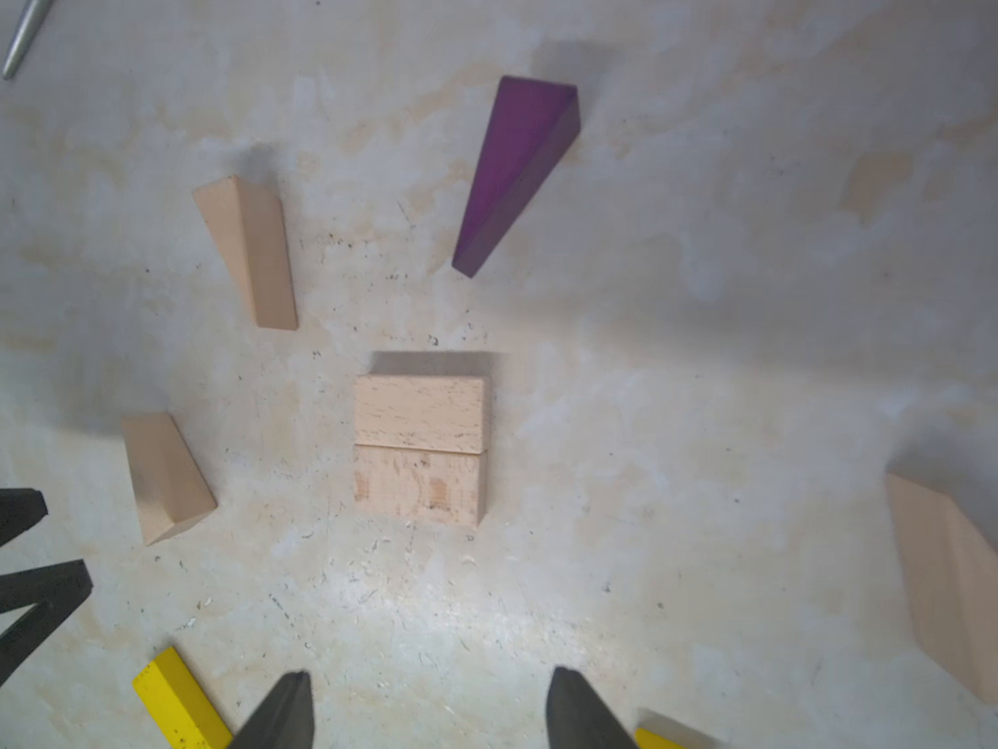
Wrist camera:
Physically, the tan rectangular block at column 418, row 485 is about 0.059 m in length.
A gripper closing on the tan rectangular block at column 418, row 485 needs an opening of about 0.028 m.
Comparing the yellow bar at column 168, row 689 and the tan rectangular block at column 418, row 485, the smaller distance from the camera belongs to the tan rectangular block.
